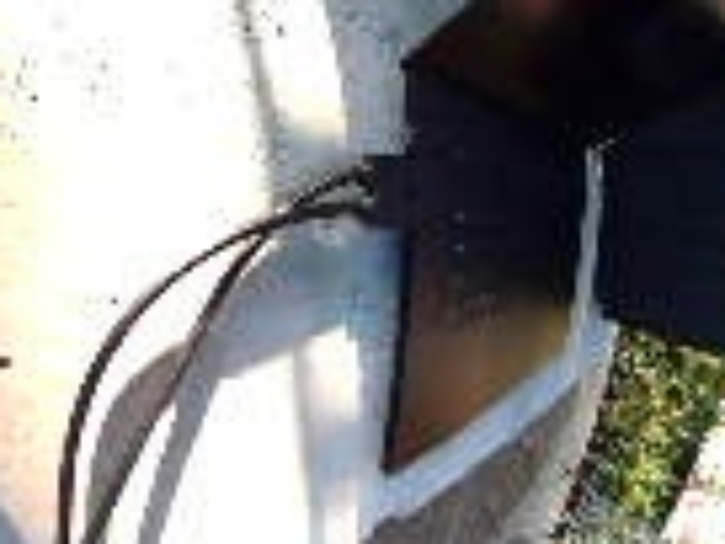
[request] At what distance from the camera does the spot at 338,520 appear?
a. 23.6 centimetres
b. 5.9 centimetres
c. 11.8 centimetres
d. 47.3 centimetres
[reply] a.
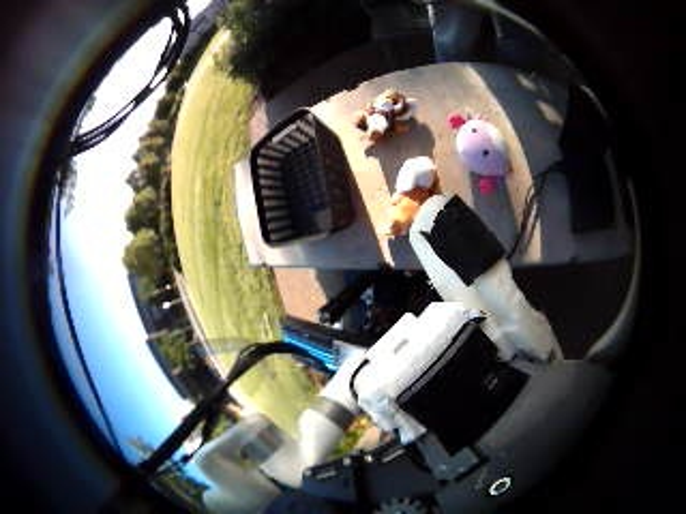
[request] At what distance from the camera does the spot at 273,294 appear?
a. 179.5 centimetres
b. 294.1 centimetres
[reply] a.
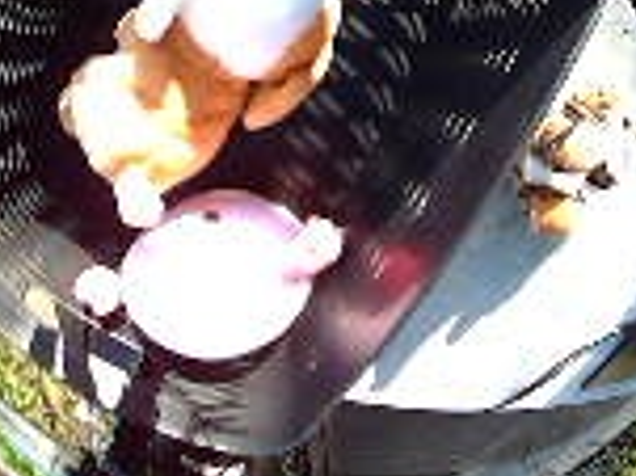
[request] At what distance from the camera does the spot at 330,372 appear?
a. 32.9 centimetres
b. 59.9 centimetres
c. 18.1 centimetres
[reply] c.
